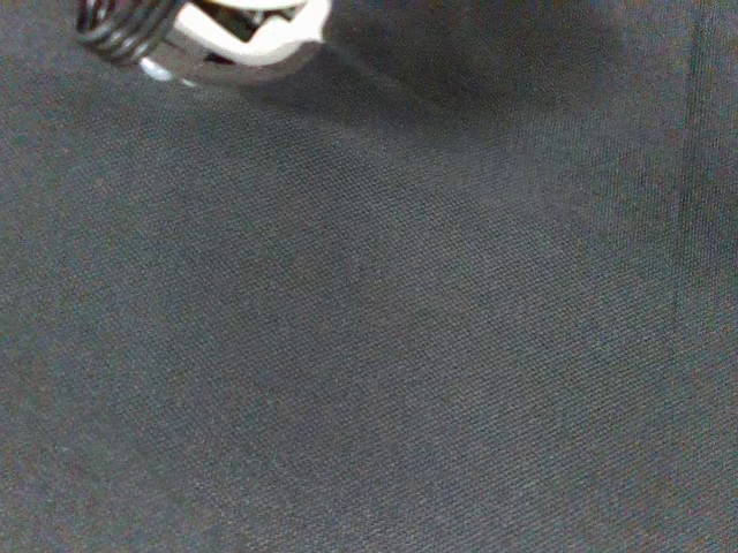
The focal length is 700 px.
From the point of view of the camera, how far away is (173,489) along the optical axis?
4.72 inches

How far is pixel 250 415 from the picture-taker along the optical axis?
0.410 feet

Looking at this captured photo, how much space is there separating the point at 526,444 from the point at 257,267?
0.197 ft

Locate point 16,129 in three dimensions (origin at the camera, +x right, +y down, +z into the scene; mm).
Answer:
(-66, -28, 133)

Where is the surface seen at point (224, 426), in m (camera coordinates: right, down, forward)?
(-0.026, 0.026, 0.124)

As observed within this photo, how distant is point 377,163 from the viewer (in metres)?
0.142

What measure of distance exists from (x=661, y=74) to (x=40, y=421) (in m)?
0.145

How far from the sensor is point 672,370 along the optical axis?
14.0cm

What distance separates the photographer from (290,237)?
0.135 metres

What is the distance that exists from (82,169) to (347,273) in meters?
0.053

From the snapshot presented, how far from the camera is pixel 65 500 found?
0.117 metres

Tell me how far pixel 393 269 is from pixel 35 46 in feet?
0.268

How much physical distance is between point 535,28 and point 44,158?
0.105 metres

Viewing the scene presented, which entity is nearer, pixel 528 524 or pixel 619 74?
pixel 528 524

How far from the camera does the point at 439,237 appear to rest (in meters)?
0.140

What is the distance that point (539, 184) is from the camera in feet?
0.481

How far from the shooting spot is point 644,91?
0.515ft

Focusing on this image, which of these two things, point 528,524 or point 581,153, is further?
point 581,153

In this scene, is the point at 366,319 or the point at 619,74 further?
the point at 619,74

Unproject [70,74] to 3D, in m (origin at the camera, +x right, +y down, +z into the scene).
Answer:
(-0.058, -0.039, 0.137)
